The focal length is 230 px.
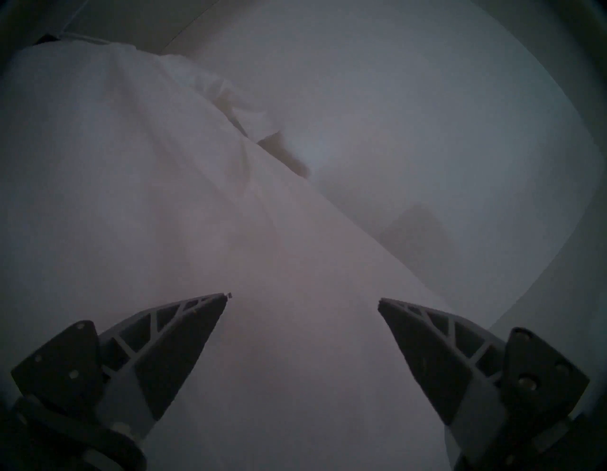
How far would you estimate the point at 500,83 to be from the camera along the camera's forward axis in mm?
379

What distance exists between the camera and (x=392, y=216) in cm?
42.3

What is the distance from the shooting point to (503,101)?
380mm

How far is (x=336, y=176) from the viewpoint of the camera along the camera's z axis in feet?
1.430

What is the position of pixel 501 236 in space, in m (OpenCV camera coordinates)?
(0.378, -0.001, 0.390)

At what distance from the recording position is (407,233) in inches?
16.53

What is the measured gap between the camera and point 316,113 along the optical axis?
43.9 centimetres

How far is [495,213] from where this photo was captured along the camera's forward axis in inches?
15.39

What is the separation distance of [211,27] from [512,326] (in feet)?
3.050

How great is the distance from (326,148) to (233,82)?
261mm

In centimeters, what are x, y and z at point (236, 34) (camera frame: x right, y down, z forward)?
(-15.6, -47.4, 46.5)

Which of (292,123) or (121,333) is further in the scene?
(292,123)

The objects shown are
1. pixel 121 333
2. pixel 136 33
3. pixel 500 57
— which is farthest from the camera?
pixel 136 33

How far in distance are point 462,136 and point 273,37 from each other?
1.476 ft

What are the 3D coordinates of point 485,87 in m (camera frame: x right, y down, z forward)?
(0.375, -0.305, 0.385)

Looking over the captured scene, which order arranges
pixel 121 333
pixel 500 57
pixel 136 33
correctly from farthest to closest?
pixel 136 33 > pixel 500 57 > pixel 121 333

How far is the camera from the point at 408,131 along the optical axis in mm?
413

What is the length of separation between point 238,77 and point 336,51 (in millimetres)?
216

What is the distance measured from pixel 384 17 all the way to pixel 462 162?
0.360 meters

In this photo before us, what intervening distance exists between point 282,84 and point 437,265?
1.553 ft

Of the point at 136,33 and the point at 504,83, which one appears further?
the point at 136,33

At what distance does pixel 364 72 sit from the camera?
0.423 m
